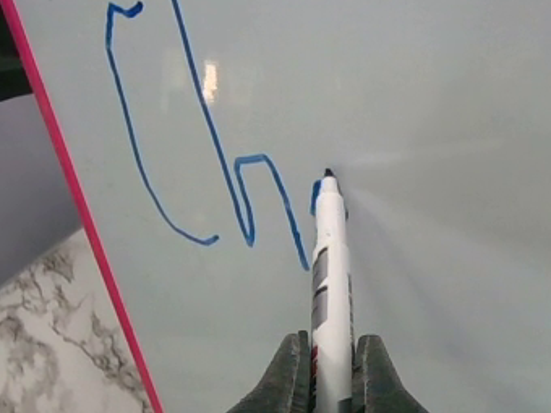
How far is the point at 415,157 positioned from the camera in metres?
0.171

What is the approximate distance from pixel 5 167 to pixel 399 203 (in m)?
0.404

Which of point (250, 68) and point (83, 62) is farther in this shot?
point (83, 62)

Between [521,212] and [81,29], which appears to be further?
[81,29]

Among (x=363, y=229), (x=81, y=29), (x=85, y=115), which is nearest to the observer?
(x=363, y=229)

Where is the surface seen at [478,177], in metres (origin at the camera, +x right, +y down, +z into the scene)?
(0.054, -0.008, 0.164)

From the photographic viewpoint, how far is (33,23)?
230 millimetres

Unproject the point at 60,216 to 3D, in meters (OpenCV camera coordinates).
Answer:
(-0.175, 0.010, 0.554)

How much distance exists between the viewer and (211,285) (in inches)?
9.79

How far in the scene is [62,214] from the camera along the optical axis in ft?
1.821

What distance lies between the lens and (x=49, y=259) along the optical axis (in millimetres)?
504

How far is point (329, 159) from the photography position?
188 millimetres

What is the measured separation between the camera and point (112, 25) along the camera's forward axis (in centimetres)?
21.0

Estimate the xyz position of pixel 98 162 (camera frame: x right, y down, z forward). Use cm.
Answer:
(-6.5, -1.6, 25.0)

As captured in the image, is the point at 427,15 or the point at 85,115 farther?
the point at 85,115

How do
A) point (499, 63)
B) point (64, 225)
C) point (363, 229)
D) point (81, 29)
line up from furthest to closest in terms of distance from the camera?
point (64, 225) > point (81, 29) > point (363, 229) > point (499, 63)

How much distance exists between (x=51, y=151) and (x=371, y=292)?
37.9 centimetres

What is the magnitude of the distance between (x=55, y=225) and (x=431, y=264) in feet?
1.414

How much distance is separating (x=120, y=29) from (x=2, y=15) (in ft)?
0.230

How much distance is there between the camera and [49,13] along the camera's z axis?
0.224 meters

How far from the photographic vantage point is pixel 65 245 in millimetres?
508

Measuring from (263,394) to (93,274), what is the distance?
392 millimetres

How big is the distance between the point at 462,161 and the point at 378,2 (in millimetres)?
45
